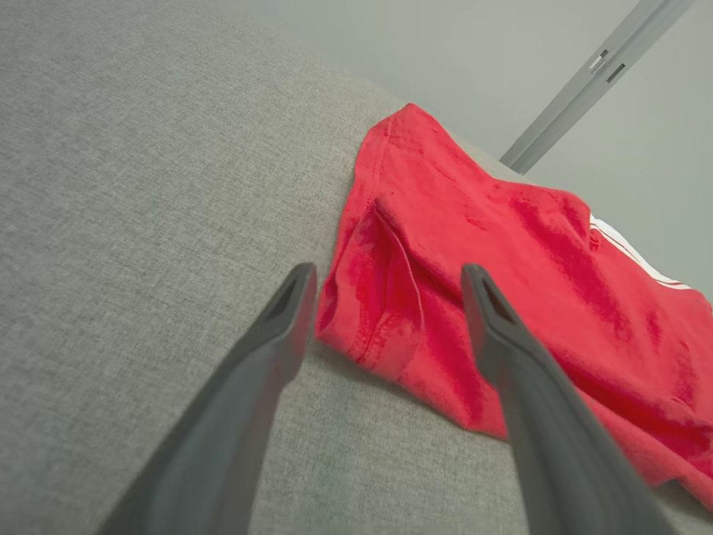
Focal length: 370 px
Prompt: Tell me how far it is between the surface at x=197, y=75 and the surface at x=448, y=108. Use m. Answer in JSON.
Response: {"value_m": 0.539}

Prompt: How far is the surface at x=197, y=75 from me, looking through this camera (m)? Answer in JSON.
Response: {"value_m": 0.211}

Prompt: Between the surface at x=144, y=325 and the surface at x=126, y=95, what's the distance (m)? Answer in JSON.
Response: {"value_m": 0.124}

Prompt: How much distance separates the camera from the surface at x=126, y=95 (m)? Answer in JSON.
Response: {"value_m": 0.177}

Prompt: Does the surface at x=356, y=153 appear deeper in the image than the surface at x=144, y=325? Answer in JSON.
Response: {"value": true}

